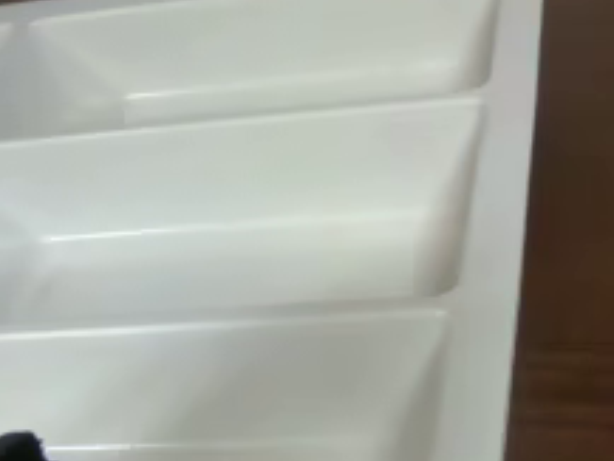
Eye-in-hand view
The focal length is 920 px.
Quick one: point x=462, y=346 nearer the lens than point x=397, y=264? (Y/N)
Answer: Y
What's the z-distance of point x=264, y=106 from the camera?
Answer: about 0.477 metres
Which one is more in the foreground, point x=108, y=18 or point x=394, y=400?
Answer: point x=394, y=400
closer to camera: the container seen at x=165, y=207 or point x=547, y=417?
Answer: point x=547, y=417
